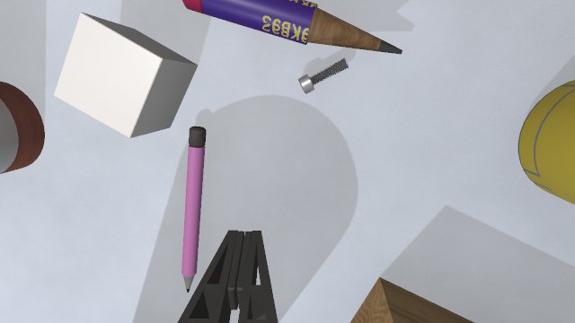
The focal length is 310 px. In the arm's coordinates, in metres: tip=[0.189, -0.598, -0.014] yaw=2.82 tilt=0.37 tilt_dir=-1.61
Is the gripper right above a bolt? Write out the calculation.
Bolt: at (322, 75)
Where the gripper would land: (273, 184)
Error right in the picture ≈ 0.021 m
Error up in the picture ≈ 0.053 m
Picture right, in the arm's axes = (cos(yaw), sin(yaw)) = (cos(2.82), sin(2.82)) = (-0.949, 0.316)
Picture up, in the arm's axes = (-sin(yaw), cos(yaw)) = (-0.316, -0.949)
Move = error right * picture right + error up * picture up = 0.021 * (-0.949, 0.316) + 0.053 * (-0.316, -0.949) = (-0.037, -0.044) m
Target = tip + move = (0.189, -0.598) + (-0.037, -0.044) = (0.152, -0.642) m
Distance to move = sqrt((-0.037)^2 + (-0.044)^2) = 0.057 m
Lined up (within 0.02 m)? 0.057 >= 0.02, so no
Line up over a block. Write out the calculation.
Block: at (123, 77)
Where the gripper would land: (273, 184)
Error right in the picture ≈ -0.053 m
Error up in the picture ≈ 0.050 m
Picture right, in the arm's axes = (cos(yaw), sin(yaw)) = (cos(2.82), sin(2.82)) = (-0.949, 0.316)
Picture up, in the arm's axes = (-sin(yaw), cos(yaw)) = (-0.316, -0.949)
Move = error right * picture right + error up * picture up = -0.053 * (-0.949, 0.316) + 0.050 * (-0.316, -0.949) = (0.034, -0.064) m
Target = tip + move = (0.189, -0.598) + (0.034, -0.064) = (0.223, -0.662) m
Distance to move = sqrt(0.034^2 + (-0.064)^2) = 0.072 m
Lined up before moving (within 0.02 m)? 0.072 >= 0.02, so no
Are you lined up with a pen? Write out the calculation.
Pen: at (193, 203)
Where the gripper would land: (273, 184)
Error right in the picture ≈ -0.040 m
Error up in the picture ≈ -0.010 m
Picture right, in the arm's axes = (cos(yaw), sin(yaw)) = (cos(2.82), sin(2.82)) = (-0.949, 0.316)
Picture up, in the arm's axes = (-sin(yaw), cos(yaw)) = (-0.316, -0.949)
Move = error right * picture right + error up * picture up = -0.040 * (-0.949, 0.316) + (-0.010) * (-0.316, -0.949) = (0.041, -0.003) m
Target = tip + move = (0.189, -0.598) + (0.041, -0.003) = (0.230, -0.601) m
Distance to move = sqrt(0.041^2 + (-0.003)^2) = 0.041 m
Lined up (within 0.02 m)? 0.041 >= 0.02, so no
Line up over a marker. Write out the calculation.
Marker: at (292, 22)
Where the gripper would land: (273, 184)
Error right in the picture ≈ 0.008 m
Error up in the picture ≈ 0.073 m
Picture right, in the arm's axes = (cos(yaw), sin(yaw)) = (cos(2.82), sin(2.82)) = (-0.949, 0.316)
Picture up, in the arm's axes = (-sin(yaw), cos(yaw)) = (-0.316, -0.949)
Move = error right * picture right + error up * picture up = 0.008 * (-0.949, 0.316) + 0.073 * (-0.316, -0.949) = (-0.031, -0.067) m
Target = tip + move = (0.189, -0.598) + (-0.031, -0.067) = (0.158, -0.665) m
Distance to move = sqrt((-0.031)^2 + (-0.067)^2) = 0.074 m
Lined up before moving (within 0.02 m)? 0.074 >= 0.02, so no
